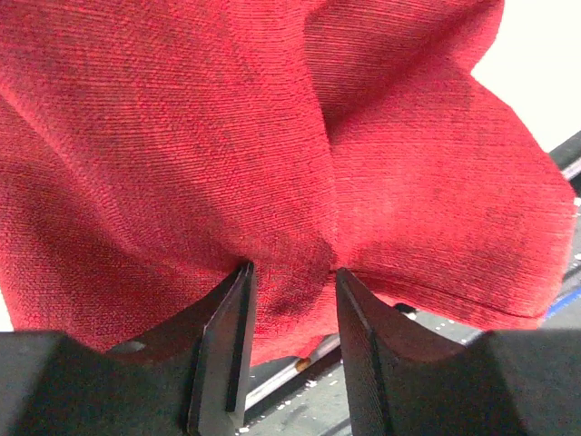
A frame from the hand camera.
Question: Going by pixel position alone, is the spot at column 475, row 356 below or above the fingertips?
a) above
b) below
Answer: b

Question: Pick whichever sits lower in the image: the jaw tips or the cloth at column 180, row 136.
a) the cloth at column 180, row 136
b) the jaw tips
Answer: b

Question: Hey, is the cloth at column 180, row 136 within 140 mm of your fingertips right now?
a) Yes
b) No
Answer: a

